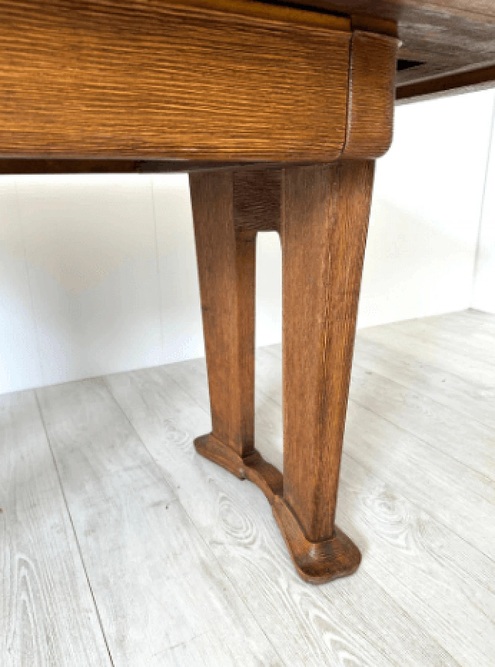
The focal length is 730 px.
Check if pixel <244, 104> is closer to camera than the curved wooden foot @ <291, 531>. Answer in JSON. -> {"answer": true}
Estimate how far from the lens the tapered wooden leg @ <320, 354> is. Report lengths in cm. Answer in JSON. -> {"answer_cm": 103.7}
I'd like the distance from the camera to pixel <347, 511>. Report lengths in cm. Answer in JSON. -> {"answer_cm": 125.4}
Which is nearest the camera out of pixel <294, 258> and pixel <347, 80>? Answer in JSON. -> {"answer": "pixel <347, 80>"}
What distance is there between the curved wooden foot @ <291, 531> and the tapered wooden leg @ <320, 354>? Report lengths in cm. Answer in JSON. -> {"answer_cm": 31.3}
